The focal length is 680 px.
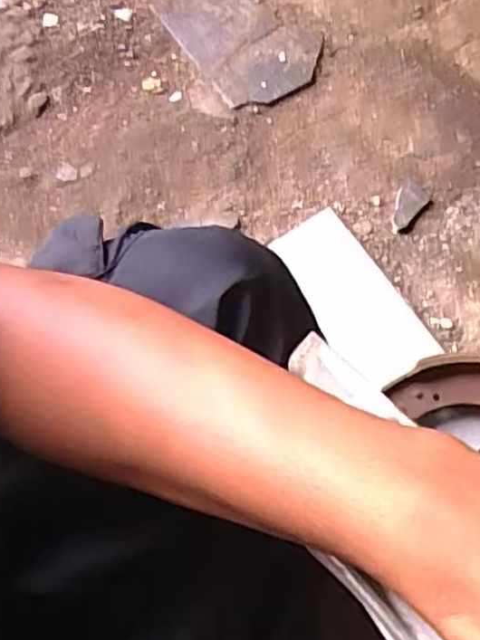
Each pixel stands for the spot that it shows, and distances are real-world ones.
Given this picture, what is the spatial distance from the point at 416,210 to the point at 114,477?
0.47m

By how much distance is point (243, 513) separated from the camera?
10.09 inches

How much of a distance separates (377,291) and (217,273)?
11.76 inches

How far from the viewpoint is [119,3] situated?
764mm

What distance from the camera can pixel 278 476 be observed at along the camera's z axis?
239mm

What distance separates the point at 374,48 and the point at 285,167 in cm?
19.2

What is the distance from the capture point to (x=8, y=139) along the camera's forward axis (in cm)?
69.3

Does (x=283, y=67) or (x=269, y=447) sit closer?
(x=269, y=447)

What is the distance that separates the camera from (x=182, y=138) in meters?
0.70

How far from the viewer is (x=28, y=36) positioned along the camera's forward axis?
2.414 feet

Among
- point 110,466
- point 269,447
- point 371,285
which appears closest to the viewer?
point 269,447

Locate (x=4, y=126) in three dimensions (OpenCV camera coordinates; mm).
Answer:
(-244, -203, 695)

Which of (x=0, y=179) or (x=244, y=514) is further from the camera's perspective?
(x=0, y=179)

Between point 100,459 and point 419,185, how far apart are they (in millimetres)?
503

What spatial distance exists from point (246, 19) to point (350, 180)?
0.788 feet

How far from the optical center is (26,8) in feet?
2.45

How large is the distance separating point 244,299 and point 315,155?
387 millimetres

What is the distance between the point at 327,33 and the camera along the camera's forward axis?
75.5 cm

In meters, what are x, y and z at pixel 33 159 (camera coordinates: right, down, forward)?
(-0.214, -0.167, 0.693)

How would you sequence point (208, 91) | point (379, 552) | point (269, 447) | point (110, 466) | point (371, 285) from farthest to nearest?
1. point (208, 91)
2. point (371, 285)
3. point (110, 466)
4. point (269, 447)
5. point (379, 552)

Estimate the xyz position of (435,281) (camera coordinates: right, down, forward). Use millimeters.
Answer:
(188, -38, 645)

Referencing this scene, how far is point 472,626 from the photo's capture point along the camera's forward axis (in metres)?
0.20

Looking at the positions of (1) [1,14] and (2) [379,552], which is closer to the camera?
(2) [379,552]
